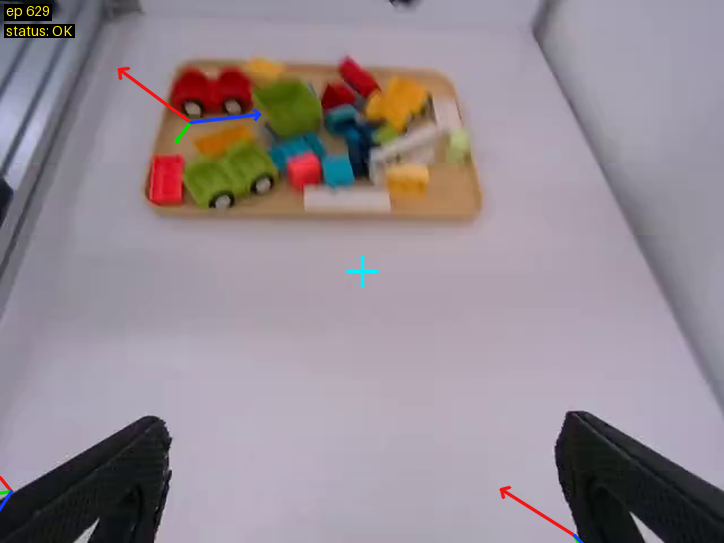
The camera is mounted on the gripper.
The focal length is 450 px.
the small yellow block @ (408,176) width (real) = 4.8 centimeters
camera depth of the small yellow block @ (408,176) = 49.2 centimeters
